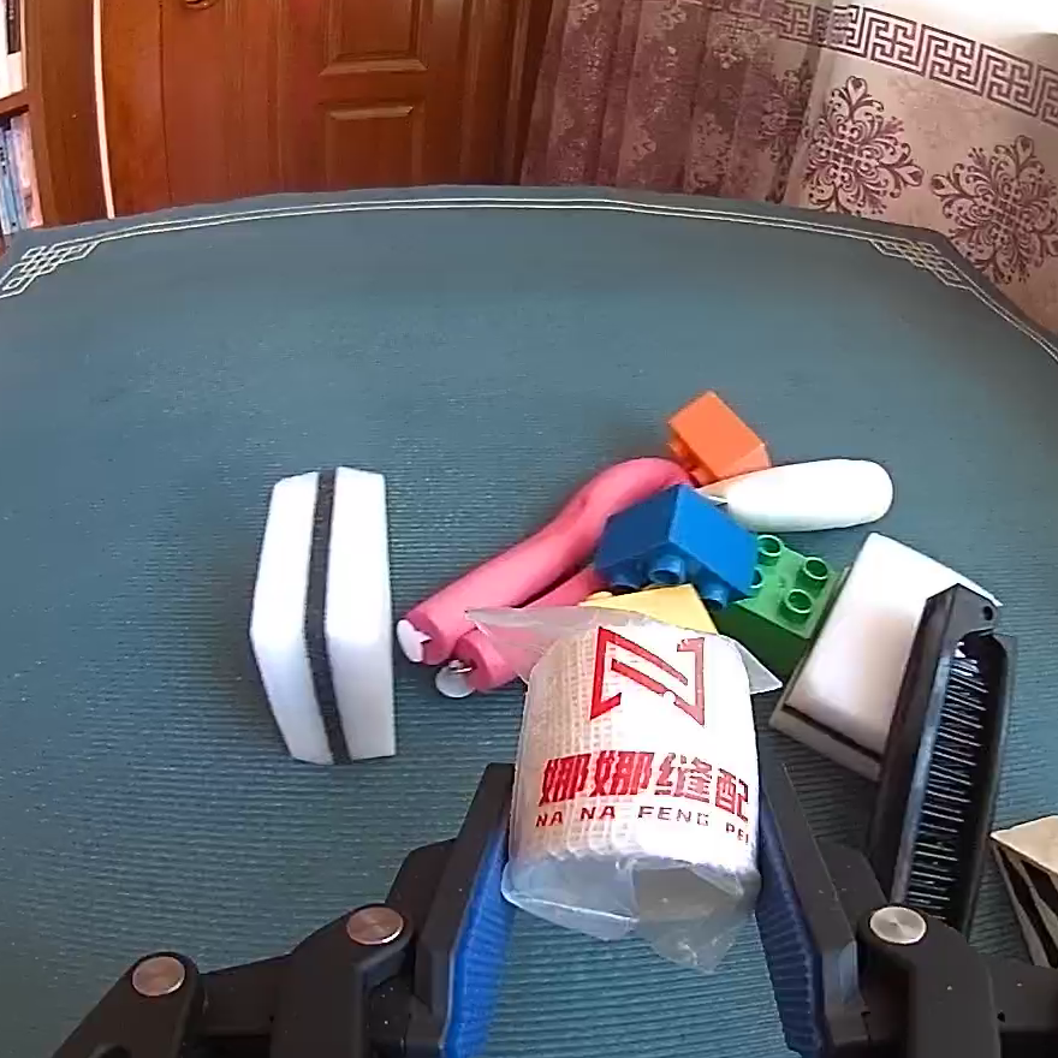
Comparing closeness to the camera, which of these claims is a mistake: the green block @ (776, 619) is nearer or the bagged white roll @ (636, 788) is nearer?
the green block is nearer

If the photo were cut vertically halfway between the white sponge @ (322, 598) and the blue block @ (670, 538), would the blue block @ (670, 538) be on the left or right piece?
right

With focus locked on the bagged white roll, does the white sponge sit in front of the focus or behind the focus?
behind the focus

Suppose the bagged white roll got nudged directly toward the white sponge. Would it move to the right or left in the image?
left

After a left-right mirror of this image, would the green block @ (776, 619) sit in the right or left half?
left

If the photo is rotated 90 degrees clockwise, which ends up farther right: the green block @ (776, 619) or the bagged white roll?
the green block

